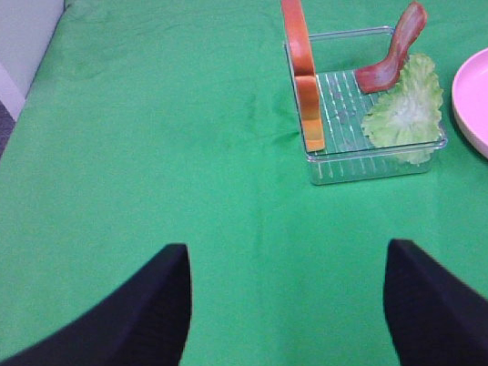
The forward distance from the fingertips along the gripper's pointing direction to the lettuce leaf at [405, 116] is 36.1 cm.
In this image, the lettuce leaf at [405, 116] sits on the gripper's right.
